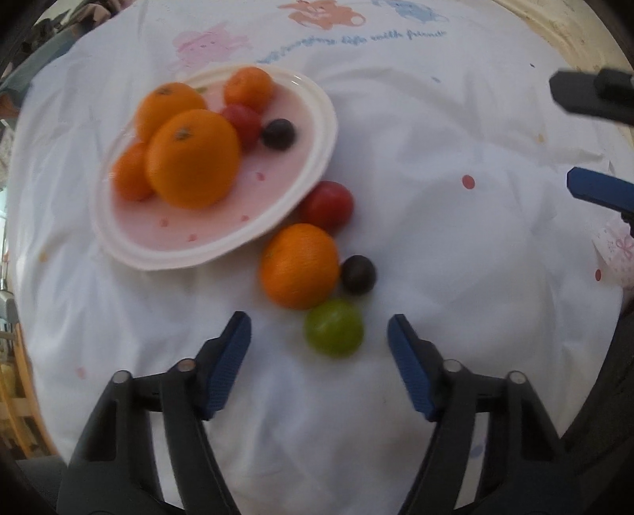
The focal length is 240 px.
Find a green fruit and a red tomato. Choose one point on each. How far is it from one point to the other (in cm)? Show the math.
Green fruit: pixel (333, 326), depth ≈ 11.2 cm
Red tomato: pixel (327, 208), depth ≈ 13.1 cm
Difference across the image ≈ 5.9 cm
Depth difference = 13.1 − 11.2 = 1.9 cm
Straight-line distance = √(difference across the image² + depth difference²) = √(5.9² + 1.9²) = 6.2 cm
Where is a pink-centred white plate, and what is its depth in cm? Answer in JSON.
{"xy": [148, 235], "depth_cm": 13.5}
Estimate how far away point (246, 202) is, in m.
0.150
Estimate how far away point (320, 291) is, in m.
0.115
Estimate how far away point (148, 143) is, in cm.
13.4
